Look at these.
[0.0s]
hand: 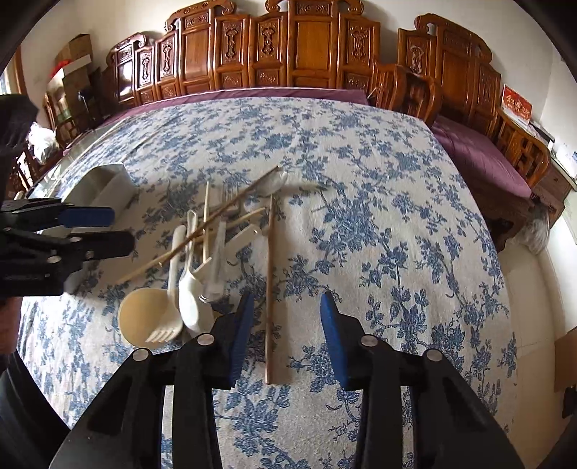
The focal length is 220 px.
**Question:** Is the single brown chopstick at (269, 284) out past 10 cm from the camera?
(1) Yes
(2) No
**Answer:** (1) Yes

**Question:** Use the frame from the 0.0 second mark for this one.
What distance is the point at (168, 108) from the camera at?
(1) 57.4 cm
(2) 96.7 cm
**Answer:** (1) 57.4 cm

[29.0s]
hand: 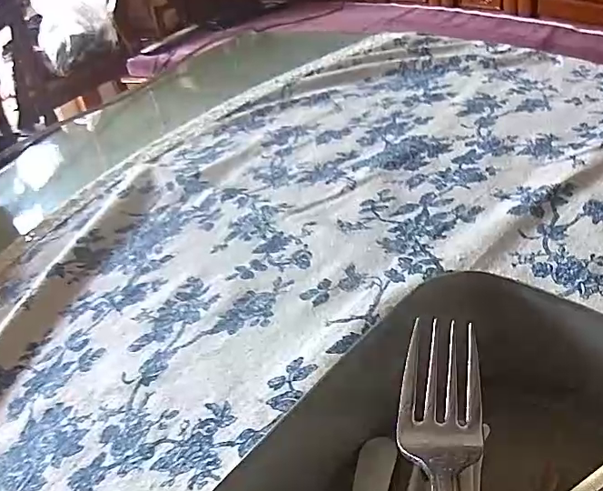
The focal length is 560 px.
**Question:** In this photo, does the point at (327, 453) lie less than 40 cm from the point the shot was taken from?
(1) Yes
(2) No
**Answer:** (1) Yes

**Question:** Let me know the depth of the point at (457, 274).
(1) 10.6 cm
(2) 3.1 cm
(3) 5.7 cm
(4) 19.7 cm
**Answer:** (4) 19.7 cm

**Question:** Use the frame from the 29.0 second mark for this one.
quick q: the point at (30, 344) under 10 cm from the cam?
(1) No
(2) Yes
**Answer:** (1) No

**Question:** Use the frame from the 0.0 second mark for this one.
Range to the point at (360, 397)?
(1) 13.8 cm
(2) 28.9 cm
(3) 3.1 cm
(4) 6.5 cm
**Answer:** (1) 13.8 cm

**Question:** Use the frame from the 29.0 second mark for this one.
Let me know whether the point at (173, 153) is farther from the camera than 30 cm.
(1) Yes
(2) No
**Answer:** (1) Yes

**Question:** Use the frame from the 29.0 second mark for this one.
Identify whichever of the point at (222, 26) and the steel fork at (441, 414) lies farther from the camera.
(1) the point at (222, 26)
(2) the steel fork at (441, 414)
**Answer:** (1) the point at (222, 26)

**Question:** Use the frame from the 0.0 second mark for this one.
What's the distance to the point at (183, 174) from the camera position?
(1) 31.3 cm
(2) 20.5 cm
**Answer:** (1) 31.3 cm

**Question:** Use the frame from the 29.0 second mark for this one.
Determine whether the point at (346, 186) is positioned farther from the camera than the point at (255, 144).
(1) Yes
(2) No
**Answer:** (2) No

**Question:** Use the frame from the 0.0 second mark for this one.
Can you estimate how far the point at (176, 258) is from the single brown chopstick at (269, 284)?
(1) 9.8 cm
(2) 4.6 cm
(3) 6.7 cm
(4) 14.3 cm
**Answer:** (1) 9.8 cm

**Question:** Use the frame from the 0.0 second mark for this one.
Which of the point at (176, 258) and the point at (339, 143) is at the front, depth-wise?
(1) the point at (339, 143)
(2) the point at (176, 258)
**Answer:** (2) the point at (176, 258)

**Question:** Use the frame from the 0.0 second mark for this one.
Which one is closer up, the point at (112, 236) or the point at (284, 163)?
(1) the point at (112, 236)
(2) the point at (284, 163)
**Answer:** (1) the point at (112, 236)

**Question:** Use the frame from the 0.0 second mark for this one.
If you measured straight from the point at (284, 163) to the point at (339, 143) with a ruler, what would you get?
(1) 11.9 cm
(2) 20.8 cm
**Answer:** (1) 11.9 cm

